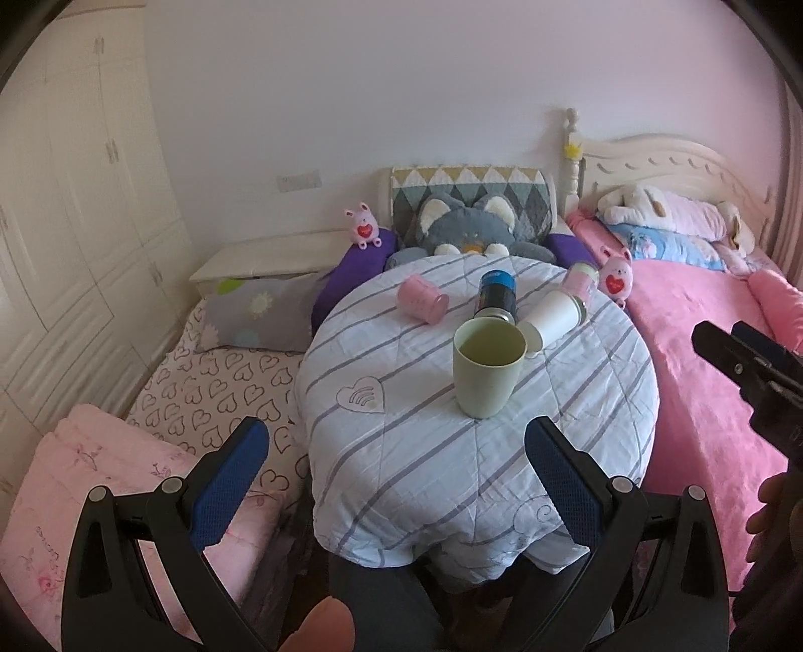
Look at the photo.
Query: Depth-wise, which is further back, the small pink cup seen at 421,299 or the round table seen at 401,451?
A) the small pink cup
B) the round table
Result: A) the small pink cup
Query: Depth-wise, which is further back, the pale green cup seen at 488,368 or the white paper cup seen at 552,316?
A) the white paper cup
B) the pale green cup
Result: A) the white paper cup
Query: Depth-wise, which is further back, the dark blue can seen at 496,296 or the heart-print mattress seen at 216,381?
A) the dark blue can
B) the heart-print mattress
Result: B) the heart-print mattress
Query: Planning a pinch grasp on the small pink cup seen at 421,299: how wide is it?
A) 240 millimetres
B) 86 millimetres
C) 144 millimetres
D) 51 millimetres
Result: B) 86 millimetres
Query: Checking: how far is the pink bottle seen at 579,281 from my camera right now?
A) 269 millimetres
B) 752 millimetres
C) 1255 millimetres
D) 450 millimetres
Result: D) 450 millimetres
